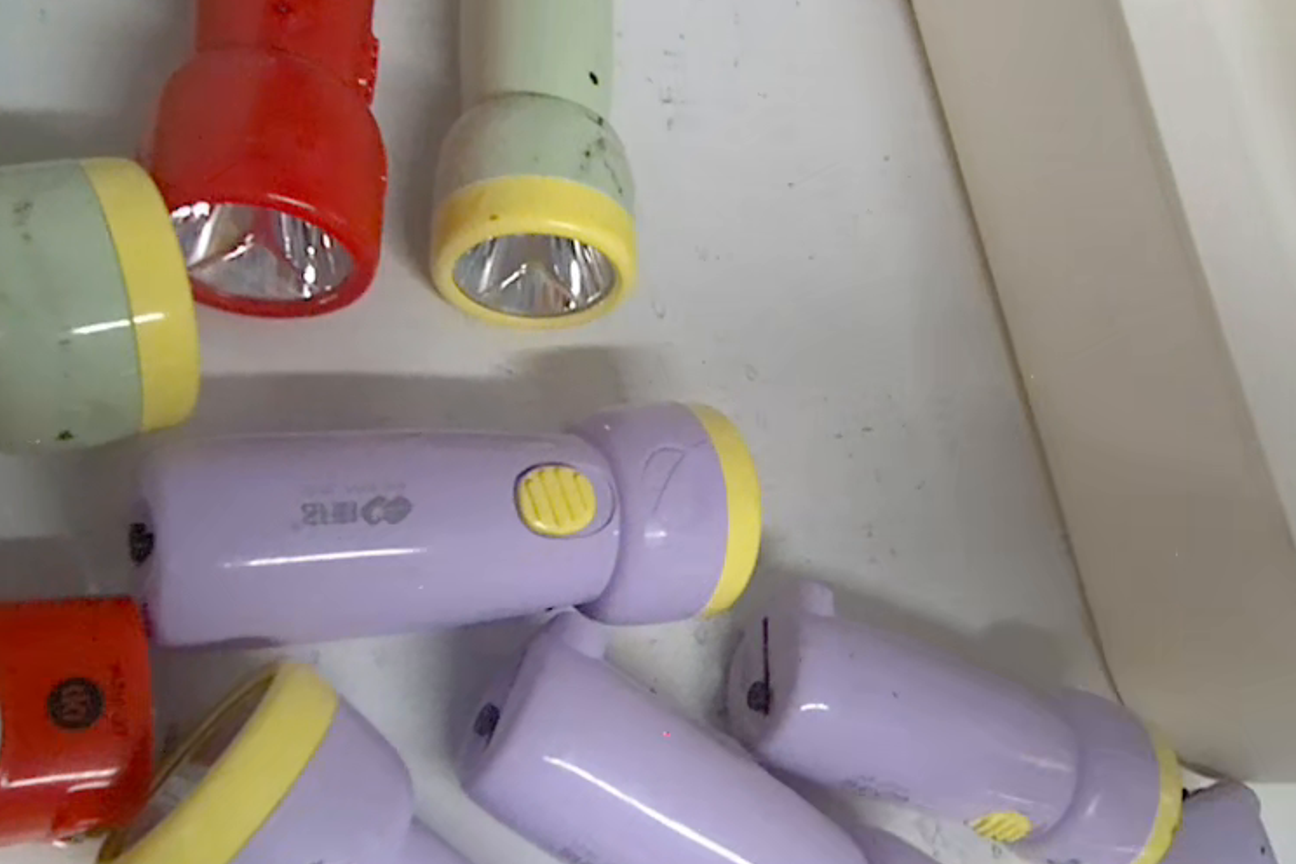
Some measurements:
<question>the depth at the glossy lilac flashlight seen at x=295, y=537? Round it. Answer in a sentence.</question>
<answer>In this image, the depth of the glossy lilac flashlight seen at x=295, y=537 is roughly 0.20 metres.</answer>
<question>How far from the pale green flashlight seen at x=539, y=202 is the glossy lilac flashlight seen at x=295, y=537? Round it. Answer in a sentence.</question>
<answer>Between the glossy lilac flashlight seen at x=295, y=537 and the pale green flashlight seen at x=539, y=202, the distance is 0.08 metres.</answer>
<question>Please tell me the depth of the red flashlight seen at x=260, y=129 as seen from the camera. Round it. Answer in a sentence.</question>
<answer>The range from the camera to the red flashlight seen at x=260, y=129 is 0.21 metres.</answer>
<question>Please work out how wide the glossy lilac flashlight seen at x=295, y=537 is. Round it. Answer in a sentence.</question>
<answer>The glossy lilac flashlight seen at x=295, y=537 has a width of 0.03 metres.</answer>
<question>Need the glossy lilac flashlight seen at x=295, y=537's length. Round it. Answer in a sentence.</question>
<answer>The overall length of the glossy lilac flashlight seen at x=295, y=537 works out to 0.12 metres.</answer>
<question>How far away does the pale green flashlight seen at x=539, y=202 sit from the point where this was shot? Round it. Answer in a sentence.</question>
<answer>The camera's distance to the pale green flashlight seen at x=539, y=202 comes out to 0.24 metres.</answer>
